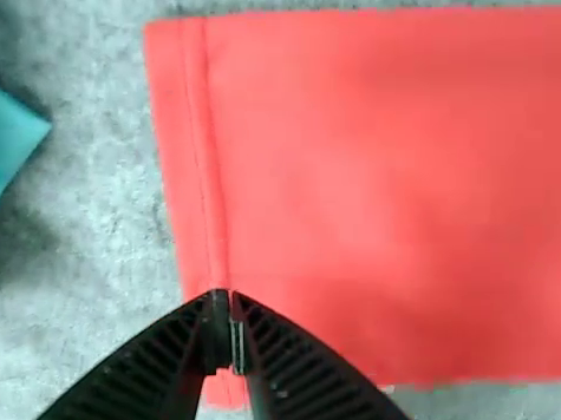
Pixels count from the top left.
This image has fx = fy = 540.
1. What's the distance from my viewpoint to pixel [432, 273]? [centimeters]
Roughly 20.4 centimeters.
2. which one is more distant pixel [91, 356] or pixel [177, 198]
I think pixel [91, 356].
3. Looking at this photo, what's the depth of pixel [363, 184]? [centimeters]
It's 18.8 centimeters away.
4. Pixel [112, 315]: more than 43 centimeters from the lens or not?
No.
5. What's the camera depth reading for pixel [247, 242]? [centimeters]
19.7 centimeters or so.
